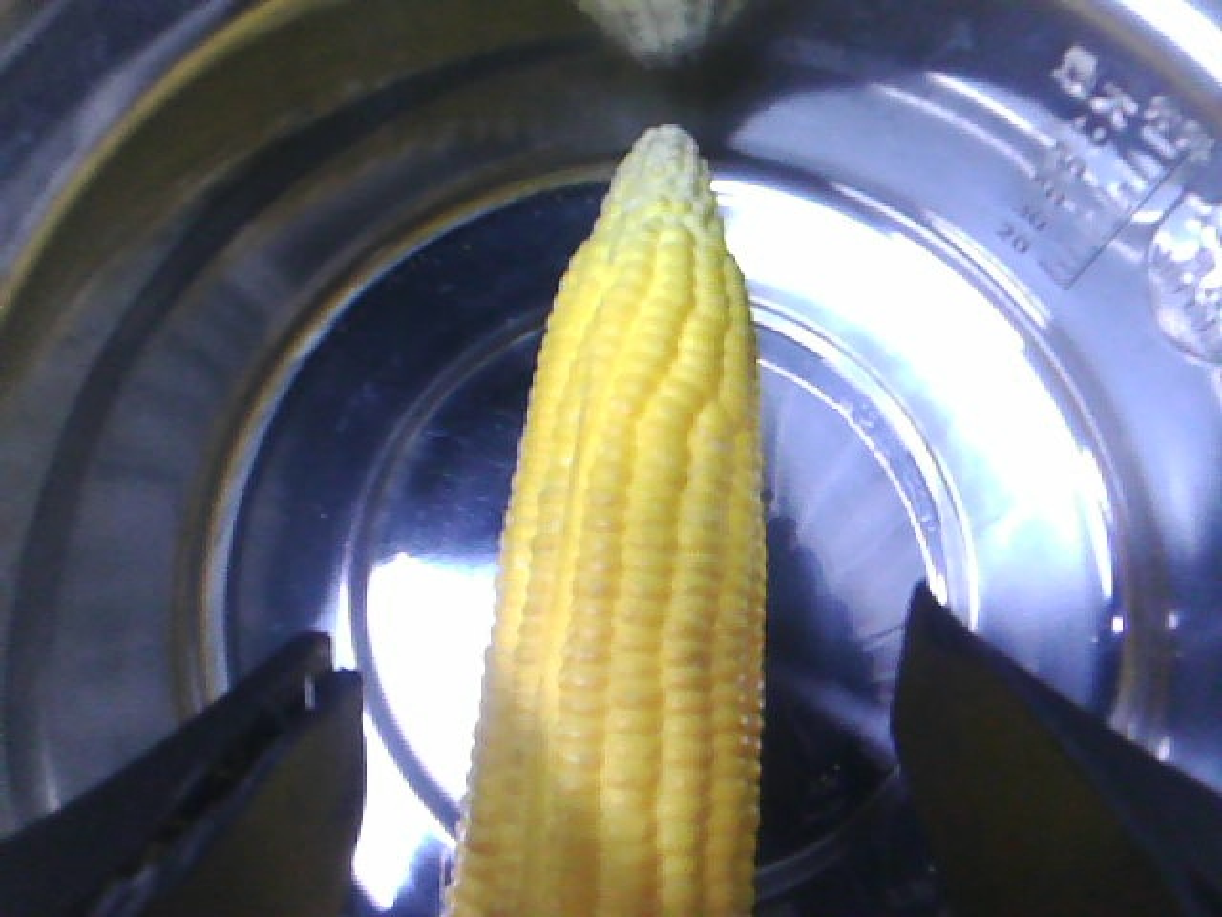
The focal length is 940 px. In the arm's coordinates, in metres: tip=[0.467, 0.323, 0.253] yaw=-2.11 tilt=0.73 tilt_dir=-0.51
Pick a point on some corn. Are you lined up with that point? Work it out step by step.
Corn: pixel (631, 593)
Where the gripper would land if lowered straight down: (633, 714)
Offset right in the picture ≈ 0.000 m
Offset up in the picture ≈ 0.018 m
Picture right, in the arm's axes = (cos(yaw), sin(yaw)) = (cos(-2.11), sin(-2.11)) = (-0.513, -0.858)
Picture up, in the arm's axes = (-sin(yaw), cos(yaw)) = (0.858, -0.513)
Move = offset right * picture right + offset up * picture up = 0.000 * (-0.513, -0.858) + 0.018 * (0.858, -0.513) = (0.015, -0.009) m
Target = tip + move = (0.467, 0.323) + (0.015, -0.009) = (0.482, 0.314) m
Length of the move = sqrt(0.015^2 + (-0.009)^2) = 0.017 m
Lined up (within 0.02 m)? 0.017 < 0.02, so yes
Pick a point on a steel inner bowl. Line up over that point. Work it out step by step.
Steel inner bowl: pixel (193, 383)
Where the gripper would land if lowered straight down: (633, 714)
Offset right in the picture ≈ -0.084 m
Offset up in the picture ≈ 0.064 m
Picture right, in the arm's axes = (cos(yaw), sin(yaw)) = (cos(-2.11), sin(-2.11)) = (-0.513, -0.858)
Picture up, in the arm's axes = (-sin(yaw), cos(yaw)) = (0.858, -0.513)
Move = offset right * picture right + offset up * picture up = -0.084 * (-0.513, -0.858) + 0.064 * (0.858, -0.513) = (0.098, 0.039) m
Target = tip + move = (0.467, 0.323) + (0.098, 0.039) = (0.565, 0.362) m
Length of the move = sqrt(0.098^2 + 0.039^2) = 0.105 m
Lined up already (within 0.02 m)? 0.105 >= 0.02, so no
